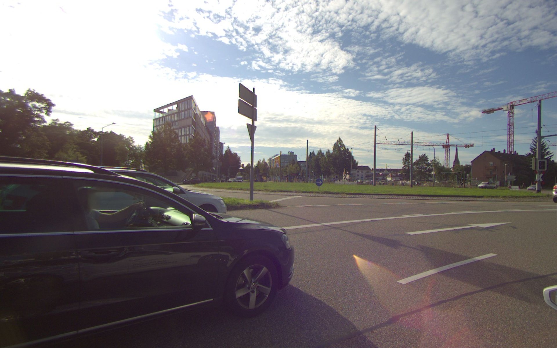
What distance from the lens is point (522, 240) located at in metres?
6.74

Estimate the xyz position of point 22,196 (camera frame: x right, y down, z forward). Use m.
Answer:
(-1.84, 0.14, 2.04)

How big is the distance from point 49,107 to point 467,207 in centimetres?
6441

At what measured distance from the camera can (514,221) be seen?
9287 millimetres

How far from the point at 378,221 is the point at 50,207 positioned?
8653mm

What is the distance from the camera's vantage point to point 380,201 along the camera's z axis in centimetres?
1547

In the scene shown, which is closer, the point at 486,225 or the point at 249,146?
the point at 486,225

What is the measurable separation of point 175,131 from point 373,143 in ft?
142

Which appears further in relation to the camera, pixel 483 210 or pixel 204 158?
pixel 204 158

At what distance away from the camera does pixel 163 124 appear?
6394 centimetres

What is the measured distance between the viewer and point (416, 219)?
9.45 meters

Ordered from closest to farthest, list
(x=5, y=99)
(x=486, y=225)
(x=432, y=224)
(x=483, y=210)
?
(x=432, y=224), (x=486, y=225), (x=483, y=210), (x=5, y=99)

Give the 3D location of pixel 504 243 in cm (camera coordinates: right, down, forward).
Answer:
(508, 146, 649)

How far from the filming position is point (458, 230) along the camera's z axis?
25.4 feet

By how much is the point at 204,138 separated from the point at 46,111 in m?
30.1

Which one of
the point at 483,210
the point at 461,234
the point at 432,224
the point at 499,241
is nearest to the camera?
the point at 499,241

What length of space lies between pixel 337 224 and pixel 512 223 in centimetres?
579

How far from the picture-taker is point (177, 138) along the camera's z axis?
6480 centimetres

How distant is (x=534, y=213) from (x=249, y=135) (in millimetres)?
12340

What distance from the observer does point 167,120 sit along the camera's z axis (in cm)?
6381

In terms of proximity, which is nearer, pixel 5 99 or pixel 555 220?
pixel 555 220

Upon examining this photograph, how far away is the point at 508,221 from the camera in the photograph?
939 cm

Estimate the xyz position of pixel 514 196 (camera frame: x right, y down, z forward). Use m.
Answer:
(16.40, 1.38, 20.00)
